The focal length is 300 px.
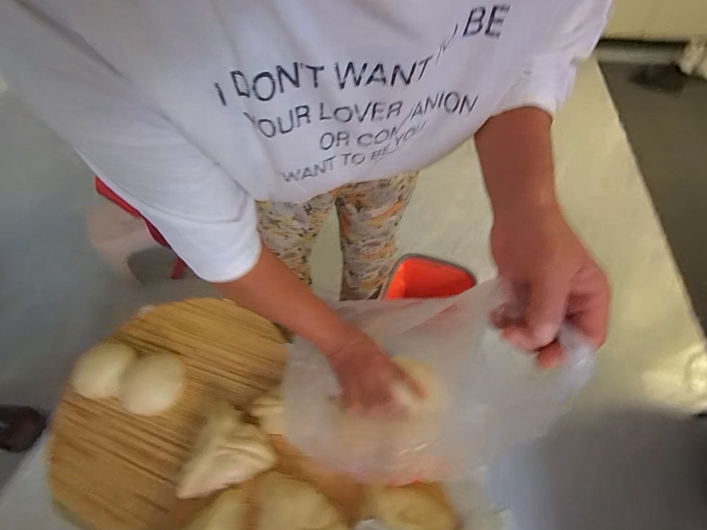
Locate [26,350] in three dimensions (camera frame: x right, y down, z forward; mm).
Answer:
(-1280, 335, 1191)

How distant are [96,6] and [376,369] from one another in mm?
411

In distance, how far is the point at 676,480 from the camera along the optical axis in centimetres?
92.1

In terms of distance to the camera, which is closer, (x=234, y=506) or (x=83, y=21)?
(x=83, y=21)

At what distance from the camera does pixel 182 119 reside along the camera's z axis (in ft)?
0.65

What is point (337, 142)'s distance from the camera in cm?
27.0

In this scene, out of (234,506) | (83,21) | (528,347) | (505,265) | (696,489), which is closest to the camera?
(83,21)

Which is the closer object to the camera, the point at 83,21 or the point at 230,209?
the point at 83,21

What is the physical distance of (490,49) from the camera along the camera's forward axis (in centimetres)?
23.5

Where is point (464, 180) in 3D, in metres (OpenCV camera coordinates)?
(0.483, -0.364, 1.317)

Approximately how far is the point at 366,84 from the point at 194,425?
555 mm

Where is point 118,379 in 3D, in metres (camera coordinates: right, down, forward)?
(-0.422, 0.206, 0.547)

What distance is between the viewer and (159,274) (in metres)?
1.33

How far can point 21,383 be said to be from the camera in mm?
1132

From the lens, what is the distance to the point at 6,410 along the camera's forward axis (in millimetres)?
1067

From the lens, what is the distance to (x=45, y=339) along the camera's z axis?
127.3 centimetres

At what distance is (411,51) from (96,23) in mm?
167

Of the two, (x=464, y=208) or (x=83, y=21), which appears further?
(x=464, y=208)

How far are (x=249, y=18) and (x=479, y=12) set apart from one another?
16.3 cm

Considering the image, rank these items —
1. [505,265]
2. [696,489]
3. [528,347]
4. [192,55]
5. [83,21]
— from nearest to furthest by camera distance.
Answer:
[83,21], [192,55], [528,347], [505,265], [696,489]

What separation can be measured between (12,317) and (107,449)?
1.11m

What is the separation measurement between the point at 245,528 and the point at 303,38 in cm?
56.4

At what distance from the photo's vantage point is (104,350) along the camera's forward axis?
1.888ft
